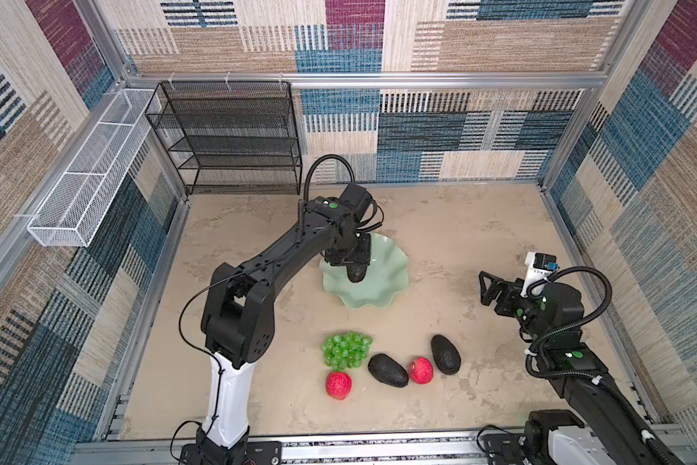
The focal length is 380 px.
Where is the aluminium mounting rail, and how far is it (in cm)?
(437, 458), 76.9 cm
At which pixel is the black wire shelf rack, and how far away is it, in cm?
(240, 137), 112.3 cm
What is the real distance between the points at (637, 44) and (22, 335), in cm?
138.6
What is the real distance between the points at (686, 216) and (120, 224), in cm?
124.6
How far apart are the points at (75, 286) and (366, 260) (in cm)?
60.5
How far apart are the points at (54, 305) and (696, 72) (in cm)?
130.5
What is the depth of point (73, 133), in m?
0.791
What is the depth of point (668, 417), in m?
0.815
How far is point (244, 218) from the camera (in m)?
1.164
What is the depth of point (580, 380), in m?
0.568
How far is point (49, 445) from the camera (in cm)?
71.2
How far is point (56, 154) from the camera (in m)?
0.746
